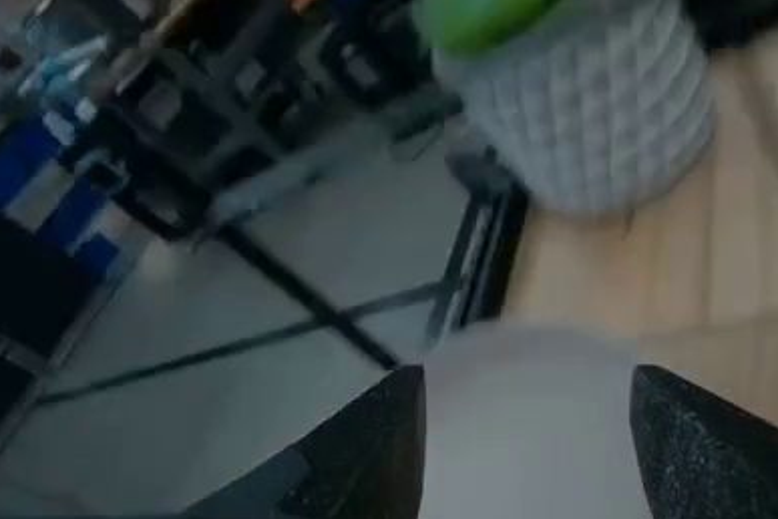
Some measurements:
Is 20 centimetres more than the distance from the fingertips to the pale plate @ x=525, y=503? True or false?
true
